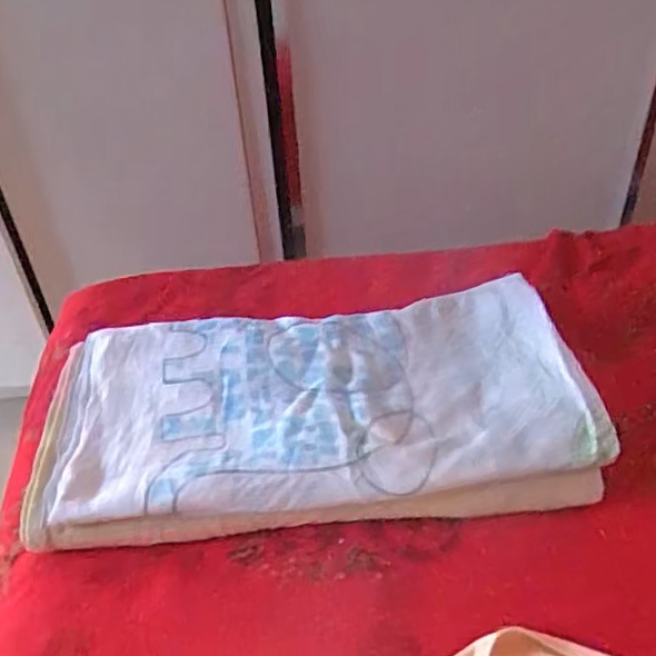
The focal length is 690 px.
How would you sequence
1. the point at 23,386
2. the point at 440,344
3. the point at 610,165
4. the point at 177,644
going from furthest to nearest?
the point at 23,386 > the point at 610,165 > the point at 440,344 > the point at 177,644

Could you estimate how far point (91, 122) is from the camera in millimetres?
1146

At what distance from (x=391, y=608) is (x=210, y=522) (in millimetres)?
158

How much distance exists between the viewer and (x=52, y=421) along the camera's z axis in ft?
2.09

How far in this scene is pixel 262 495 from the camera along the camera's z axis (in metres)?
0.54

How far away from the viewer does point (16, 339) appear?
139.6cm

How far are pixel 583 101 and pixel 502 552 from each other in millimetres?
739

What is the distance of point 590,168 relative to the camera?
1.15 meters

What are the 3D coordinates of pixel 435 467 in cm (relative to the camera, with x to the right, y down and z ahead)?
(8.4, 10.9, 54.2)

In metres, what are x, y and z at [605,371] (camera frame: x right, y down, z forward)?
(0.274, 0.044, 0.695)

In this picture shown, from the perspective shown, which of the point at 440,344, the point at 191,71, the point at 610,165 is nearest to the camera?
the point at 440,344

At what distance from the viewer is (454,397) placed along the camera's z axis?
0.61m

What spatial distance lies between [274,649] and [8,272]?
1.07m

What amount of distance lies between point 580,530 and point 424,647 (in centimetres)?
15.7

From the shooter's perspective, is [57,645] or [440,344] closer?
[57,645]

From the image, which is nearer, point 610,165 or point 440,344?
point 440,344

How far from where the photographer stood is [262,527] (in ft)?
1.85

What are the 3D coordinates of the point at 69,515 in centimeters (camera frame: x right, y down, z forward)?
(-20.7, 15.0, 54.5)

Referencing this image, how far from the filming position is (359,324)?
2.247ft

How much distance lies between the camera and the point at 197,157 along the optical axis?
45.92 inches

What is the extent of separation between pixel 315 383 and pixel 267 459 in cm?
9.6

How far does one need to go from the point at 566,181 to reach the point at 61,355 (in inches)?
33.76

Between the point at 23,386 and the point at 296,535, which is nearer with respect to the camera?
the point at 296,535
